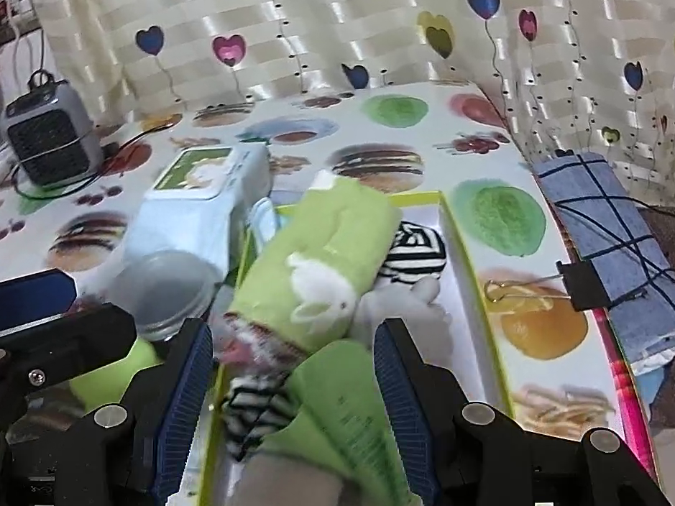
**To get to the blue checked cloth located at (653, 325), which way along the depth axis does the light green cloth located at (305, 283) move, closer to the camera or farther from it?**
farther

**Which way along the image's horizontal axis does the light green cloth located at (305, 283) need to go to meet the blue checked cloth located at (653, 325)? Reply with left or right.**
right

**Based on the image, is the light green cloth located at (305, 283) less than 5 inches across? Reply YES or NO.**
YES

